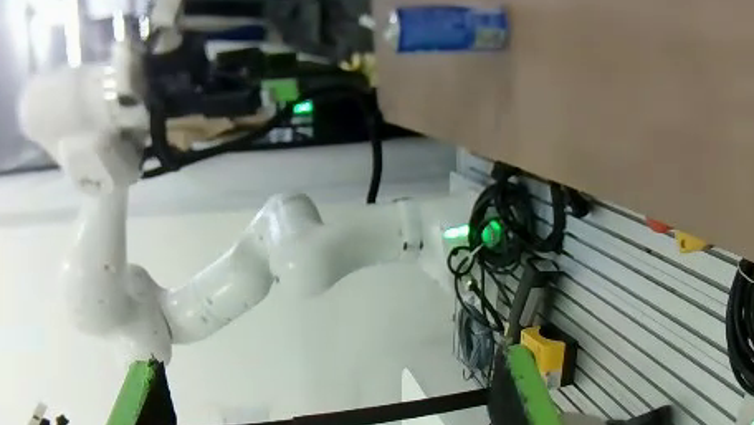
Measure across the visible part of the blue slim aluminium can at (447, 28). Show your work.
Actual span: about 5.0 cm
Opposite edges: (447, 5), (447, 52)
Span in pixels = 52 - 5 = 47 px
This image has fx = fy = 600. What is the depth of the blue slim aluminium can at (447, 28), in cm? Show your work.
Distance from the camera = focal length * actual span / span in pixels = 600 * 5.0 / 47 = 63.8 cm
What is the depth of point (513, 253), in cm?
86.9
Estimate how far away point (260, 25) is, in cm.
177.1
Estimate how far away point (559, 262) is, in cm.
78.2
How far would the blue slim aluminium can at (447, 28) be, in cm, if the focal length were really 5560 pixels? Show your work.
Distance from the camera = focal length * actual span / span in pixels = 5560 * 5.0 / 47 = 591.5 cm
